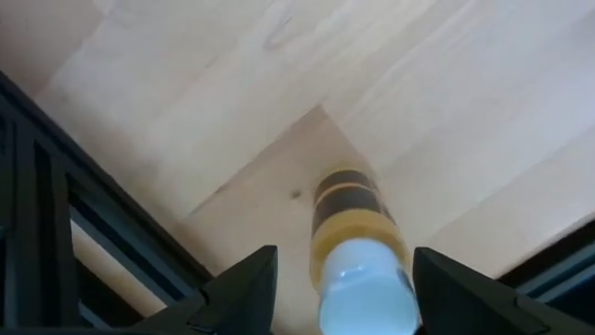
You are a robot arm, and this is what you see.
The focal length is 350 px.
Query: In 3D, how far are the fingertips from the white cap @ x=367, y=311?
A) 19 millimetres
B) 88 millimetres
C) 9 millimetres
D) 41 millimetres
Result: A) 19 millimetres
